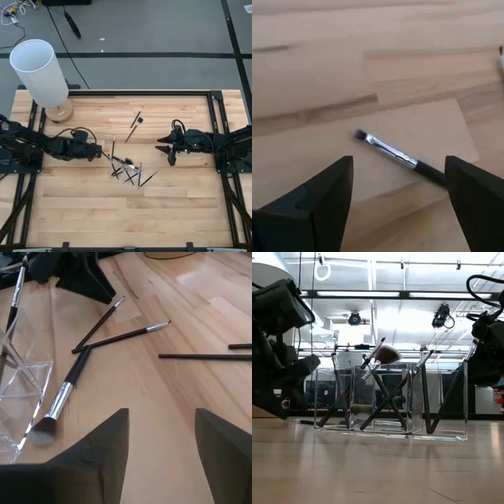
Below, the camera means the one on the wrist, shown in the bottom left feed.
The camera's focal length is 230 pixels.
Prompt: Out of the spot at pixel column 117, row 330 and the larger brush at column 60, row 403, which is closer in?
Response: larger brush at column 60, row 403

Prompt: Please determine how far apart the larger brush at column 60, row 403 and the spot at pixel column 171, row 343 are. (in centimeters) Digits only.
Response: 14.6

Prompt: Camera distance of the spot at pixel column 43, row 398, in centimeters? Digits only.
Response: 26.0

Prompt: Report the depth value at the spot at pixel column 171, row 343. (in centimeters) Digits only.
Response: 27.8

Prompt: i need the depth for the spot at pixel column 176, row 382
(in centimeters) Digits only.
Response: 23.2

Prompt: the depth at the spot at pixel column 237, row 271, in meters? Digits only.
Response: 0.369

